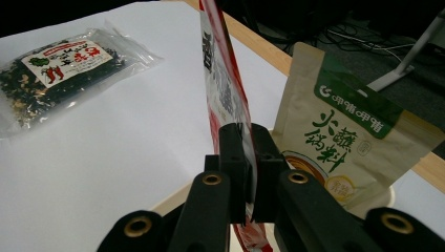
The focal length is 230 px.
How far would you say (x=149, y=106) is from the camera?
1.247 ft

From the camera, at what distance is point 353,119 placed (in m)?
0.200

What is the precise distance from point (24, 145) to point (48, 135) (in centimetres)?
3.2

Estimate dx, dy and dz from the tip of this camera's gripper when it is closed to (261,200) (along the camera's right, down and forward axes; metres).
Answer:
(0.005, 0.020, -0.032)

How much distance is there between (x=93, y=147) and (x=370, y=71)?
1.691 m

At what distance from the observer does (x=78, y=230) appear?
0.262 meters

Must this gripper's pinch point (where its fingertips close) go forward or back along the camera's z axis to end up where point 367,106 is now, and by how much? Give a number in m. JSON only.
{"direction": "forward", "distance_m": 0.071}

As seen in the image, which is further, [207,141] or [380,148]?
[207,141]

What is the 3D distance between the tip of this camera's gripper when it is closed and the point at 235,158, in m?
0.030

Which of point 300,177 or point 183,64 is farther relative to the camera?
point 183,64

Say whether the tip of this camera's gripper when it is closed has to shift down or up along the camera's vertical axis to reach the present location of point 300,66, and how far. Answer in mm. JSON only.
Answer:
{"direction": "up", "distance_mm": 63}

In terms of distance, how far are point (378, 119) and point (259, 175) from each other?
0.504 feet

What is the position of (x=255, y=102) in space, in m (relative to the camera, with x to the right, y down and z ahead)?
(0.057, -0.040, 0.389)

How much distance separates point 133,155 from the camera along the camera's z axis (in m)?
0.323

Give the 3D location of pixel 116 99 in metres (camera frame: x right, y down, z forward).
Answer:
(-0.179, -0.044, 0.388)

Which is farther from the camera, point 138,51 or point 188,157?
point 138,51

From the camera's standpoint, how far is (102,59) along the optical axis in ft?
1.395

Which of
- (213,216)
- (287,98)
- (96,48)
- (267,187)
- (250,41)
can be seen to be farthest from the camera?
(250,41)

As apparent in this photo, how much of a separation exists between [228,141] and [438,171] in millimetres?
408

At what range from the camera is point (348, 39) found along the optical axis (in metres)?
1.710

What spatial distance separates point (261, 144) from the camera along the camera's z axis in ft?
0.294

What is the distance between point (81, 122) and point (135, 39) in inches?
9.19

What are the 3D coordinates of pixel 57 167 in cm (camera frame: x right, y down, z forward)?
(-22.4, 5.7, 31.0)

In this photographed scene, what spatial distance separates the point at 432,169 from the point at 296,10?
146.1 centimetres

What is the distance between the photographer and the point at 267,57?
1.617ft

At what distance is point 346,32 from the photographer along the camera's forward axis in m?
1.771

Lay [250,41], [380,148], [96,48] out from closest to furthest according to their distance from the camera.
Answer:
[380,148] < [96,48] < [250,41]
